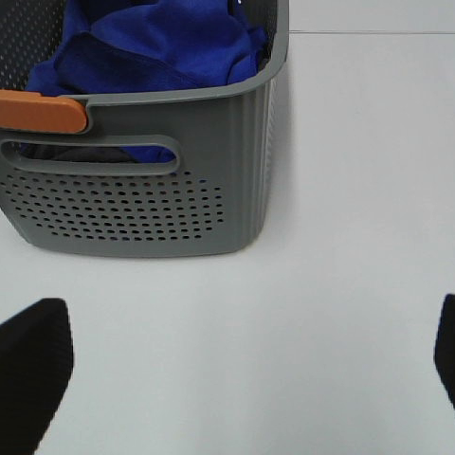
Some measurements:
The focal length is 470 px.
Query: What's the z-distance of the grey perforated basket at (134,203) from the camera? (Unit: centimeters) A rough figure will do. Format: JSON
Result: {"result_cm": 36}
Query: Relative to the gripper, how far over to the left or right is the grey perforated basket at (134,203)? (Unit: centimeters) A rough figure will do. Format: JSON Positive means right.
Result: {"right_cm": -9}
